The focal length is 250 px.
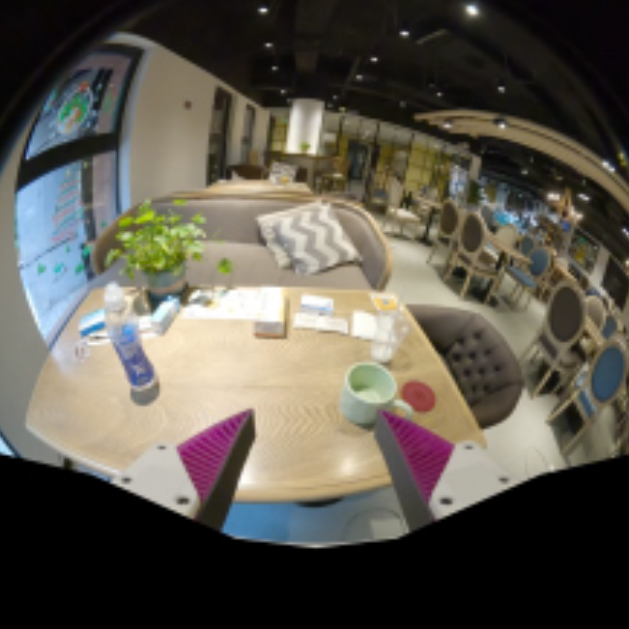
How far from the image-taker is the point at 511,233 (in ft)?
9.168

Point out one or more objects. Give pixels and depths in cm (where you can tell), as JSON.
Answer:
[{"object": "grey sofa", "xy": [230, 273]}, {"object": "wooden table", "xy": [268, 395], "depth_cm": 49.3}, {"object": "clear water bottle", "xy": [134, 352]}, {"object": "pale green mug", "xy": [369, 392]}, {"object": "potted green plant", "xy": [152, 250], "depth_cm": 55.4}]

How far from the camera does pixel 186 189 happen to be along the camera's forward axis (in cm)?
257.5

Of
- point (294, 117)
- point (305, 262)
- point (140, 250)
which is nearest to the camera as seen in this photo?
point (140, 250)

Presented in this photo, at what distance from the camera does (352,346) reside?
645 mm

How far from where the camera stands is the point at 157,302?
657mm

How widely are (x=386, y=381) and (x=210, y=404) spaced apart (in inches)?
14.02

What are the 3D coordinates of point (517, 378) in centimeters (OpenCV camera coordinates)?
(73.6, 22.9, 66.9)

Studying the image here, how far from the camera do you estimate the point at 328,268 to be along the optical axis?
1.448 m

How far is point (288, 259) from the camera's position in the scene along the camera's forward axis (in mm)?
1425

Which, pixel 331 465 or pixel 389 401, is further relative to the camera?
pixel 389 401

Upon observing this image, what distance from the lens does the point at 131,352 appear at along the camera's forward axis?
1.214 ft

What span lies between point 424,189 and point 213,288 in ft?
20.770

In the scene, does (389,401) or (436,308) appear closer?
(389,401)

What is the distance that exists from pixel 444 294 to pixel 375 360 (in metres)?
2.411

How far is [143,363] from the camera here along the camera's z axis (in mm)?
408

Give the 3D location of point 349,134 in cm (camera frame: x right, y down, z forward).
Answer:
(83.0, -438.2, 497.5)

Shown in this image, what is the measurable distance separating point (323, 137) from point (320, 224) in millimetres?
5107
